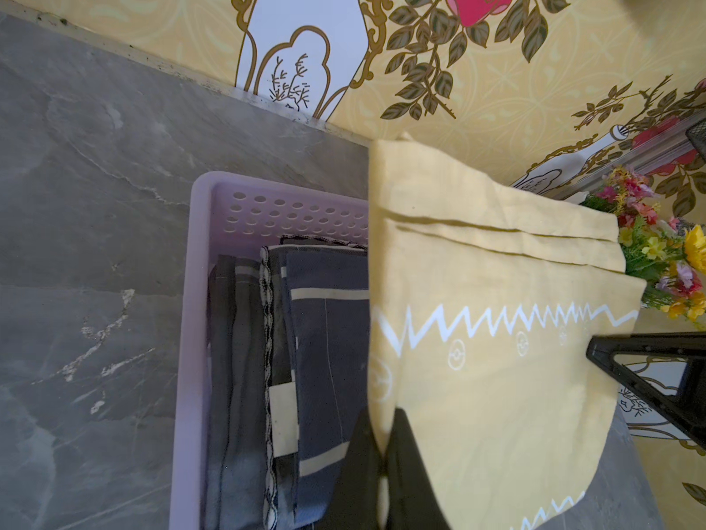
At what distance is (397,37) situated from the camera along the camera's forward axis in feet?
1.095

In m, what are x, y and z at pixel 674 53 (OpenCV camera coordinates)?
(0.460, -0.284, 0.376)

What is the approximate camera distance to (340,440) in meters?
0.207

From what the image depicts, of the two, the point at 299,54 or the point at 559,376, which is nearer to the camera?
the point at 559,376

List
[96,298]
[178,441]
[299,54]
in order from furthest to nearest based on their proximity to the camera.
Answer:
1. [299,54]
2. [96,298]
3. [178,441]

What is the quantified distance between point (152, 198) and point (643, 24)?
593mm

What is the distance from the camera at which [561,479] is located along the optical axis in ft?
0.689

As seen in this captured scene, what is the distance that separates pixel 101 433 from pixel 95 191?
0.537ft

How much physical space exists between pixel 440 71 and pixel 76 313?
0.433 metres

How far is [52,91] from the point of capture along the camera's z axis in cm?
25.7

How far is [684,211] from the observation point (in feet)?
1.685

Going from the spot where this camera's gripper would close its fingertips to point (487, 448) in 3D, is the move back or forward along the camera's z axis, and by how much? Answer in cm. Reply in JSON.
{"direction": "forward", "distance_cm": 6.7}

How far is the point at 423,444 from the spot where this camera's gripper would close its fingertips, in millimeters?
56

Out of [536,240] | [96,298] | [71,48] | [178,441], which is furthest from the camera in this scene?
[71,48]

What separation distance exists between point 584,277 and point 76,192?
1.248 ft

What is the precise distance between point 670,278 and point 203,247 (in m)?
0.619

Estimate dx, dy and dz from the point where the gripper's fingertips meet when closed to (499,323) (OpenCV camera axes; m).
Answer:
(0.072, -0.018, 0.059)

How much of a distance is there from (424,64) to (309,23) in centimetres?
14.7

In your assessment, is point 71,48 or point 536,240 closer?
point 536,240

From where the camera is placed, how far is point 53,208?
9.04 inches

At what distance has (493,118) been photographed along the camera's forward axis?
1.493 feet

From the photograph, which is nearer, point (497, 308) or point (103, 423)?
point (497, 308)

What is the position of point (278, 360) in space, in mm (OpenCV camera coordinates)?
(-52, 63, 218)

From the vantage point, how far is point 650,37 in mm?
355

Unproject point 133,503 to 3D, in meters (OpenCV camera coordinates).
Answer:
(-0.133, 0.136, 0.196)

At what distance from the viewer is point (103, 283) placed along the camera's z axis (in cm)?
22.7

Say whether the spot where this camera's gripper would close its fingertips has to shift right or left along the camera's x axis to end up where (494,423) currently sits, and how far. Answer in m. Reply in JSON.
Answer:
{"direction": "right", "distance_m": 0.072}
